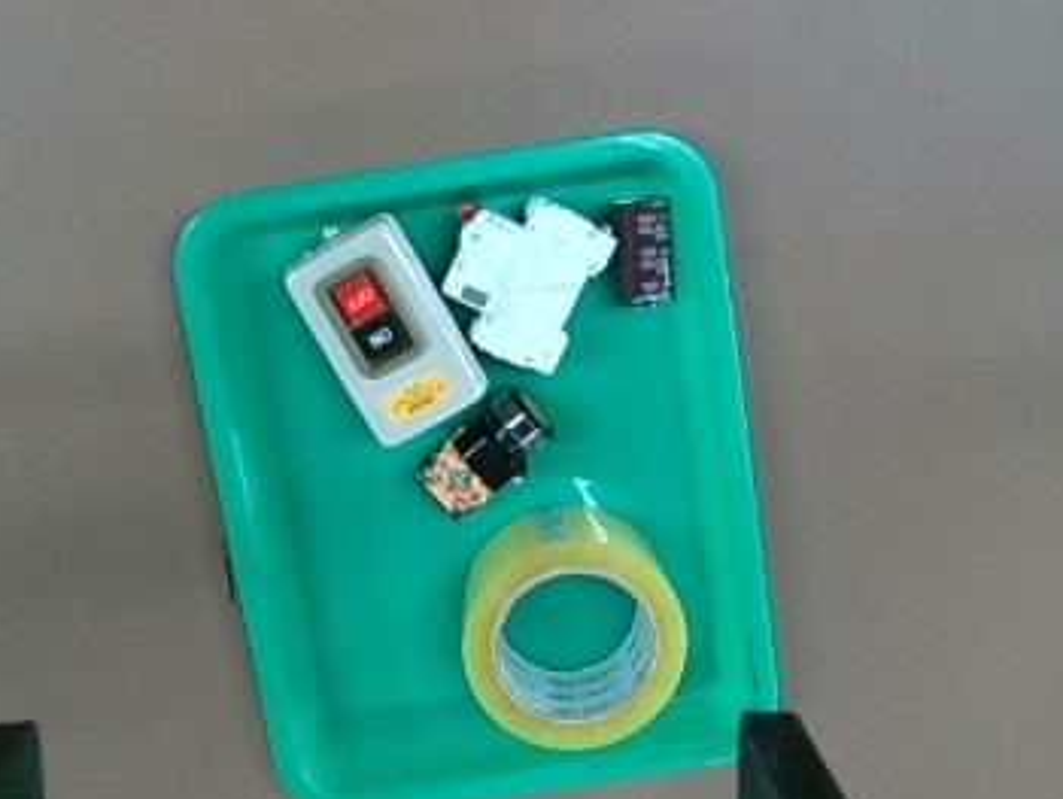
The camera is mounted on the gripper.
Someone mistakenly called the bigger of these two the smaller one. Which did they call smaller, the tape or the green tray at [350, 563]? the green tray
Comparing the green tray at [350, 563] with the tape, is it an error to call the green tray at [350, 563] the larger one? no
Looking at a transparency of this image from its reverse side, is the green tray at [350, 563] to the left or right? right
